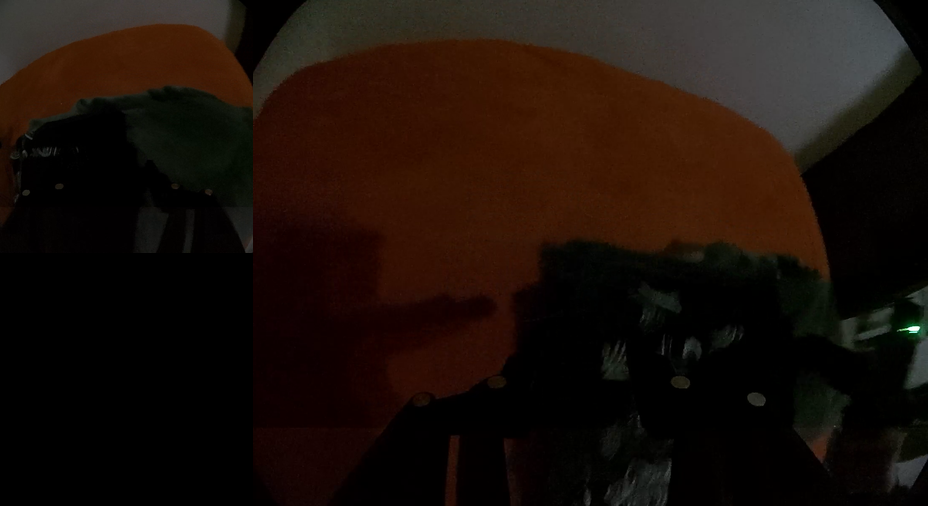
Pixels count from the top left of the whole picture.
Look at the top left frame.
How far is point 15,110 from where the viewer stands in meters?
0.298

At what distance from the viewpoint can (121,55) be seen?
10.83 inches

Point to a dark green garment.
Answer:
(195, 140)

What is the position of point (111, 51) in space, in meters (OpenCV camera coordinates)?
(-0.039, -0.212, 0.291)

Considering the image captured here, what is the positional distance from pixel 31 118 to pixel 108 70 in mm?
250

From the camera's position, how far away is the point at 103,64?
0.272m

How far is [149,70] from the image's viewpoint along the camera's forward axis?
0.236 m

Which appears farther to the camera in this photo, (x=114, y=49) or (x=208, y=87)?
(x=114, y=49)

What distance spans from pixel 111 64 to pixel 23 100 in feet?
1.084

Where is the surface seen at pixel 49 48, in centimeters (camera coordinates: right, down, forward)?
(-37.9, -41.0, 42.4)

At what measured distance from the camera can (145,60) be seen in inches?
9.92

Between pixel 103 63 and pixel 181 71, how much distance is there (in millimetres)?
189

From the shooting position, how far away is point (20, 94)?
0.319 metres

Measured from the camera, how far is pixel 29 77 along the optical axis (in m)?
0.344

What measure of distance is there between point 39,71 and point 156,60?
420 mm

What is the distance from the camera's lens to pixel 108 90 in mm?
234
